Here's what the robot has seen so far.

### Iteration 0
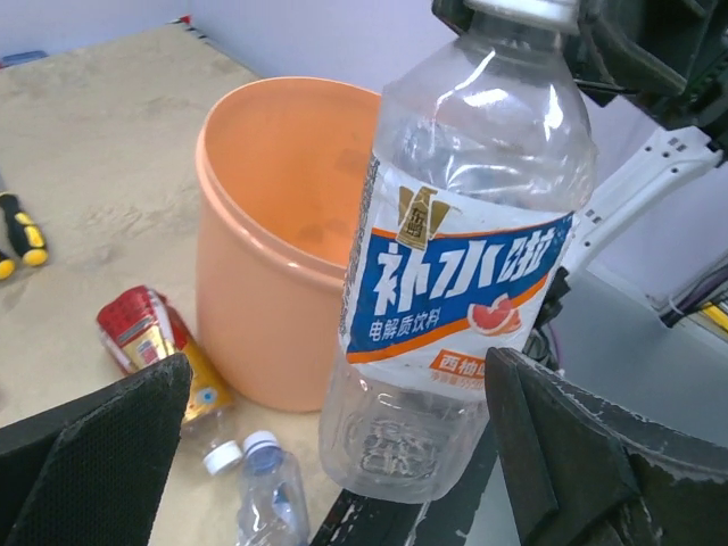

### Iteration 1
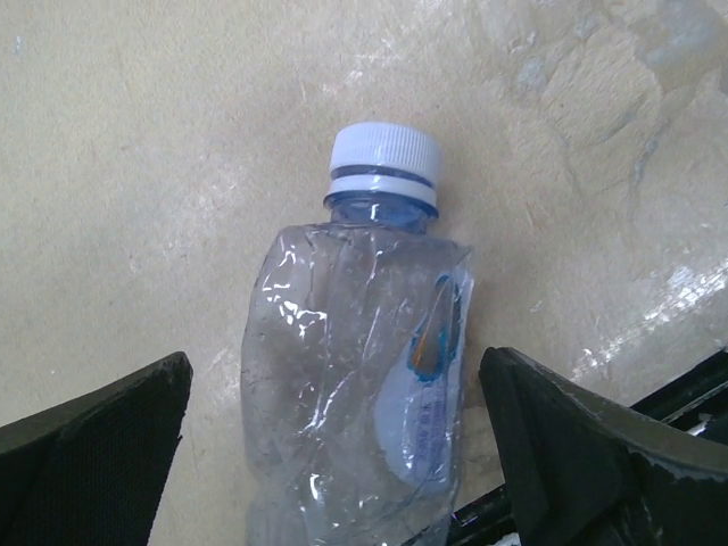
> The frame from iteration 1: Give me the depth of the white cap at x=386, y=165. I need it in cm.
13.9cm.
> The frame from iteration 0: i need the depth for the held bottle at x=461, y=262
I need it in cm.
12.9cm.
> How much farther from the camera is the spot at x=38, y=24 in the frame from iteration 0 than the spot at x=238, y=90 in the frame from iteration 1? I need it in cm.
55.3cm.
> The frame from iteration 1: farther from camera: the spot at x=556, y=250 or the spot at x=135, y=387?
The spot at x=556, y=250.
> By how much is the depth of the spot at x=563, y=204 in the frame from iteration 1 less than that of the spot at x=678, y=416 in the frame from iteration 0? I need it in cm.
51.1cm.
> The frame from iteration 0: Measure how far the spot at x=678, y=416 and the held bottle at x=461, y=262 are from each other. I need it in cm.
70.6cm.
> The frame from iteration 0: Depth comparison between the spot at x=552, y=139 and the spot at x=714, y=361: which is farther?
The spot at x=714, y=361.
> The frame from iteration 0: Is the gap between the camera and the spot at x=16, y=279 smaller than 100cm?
Yes.
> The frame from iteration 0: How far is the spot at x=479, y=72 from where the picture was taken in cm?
12.2cm.
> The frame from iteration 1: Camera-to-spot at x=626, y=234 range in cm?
15.1cm.
